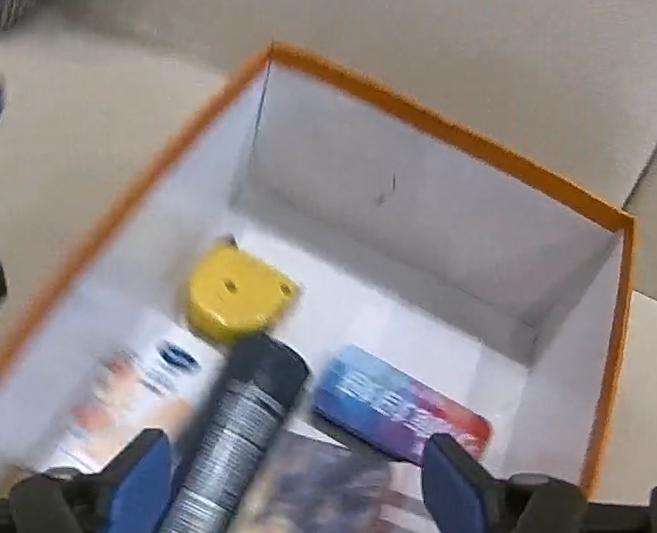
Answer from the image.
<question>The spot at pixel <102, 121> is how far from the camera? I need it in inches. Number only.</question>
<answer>17.9</answer>
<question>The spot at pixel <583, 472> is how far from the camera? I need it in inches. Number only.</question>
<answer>9.4</answer>
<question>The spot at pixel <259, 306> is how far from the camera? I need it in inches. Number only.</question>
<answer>13.7</answer>
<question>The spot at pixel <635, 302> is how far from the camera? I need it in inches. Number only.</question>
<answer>18.2</answer>
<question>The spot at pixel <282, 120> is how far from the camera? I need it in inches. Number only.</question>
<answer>13.9</answer>
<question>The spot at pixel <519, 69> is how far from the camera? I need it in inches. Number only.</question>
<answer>18.2</answer>
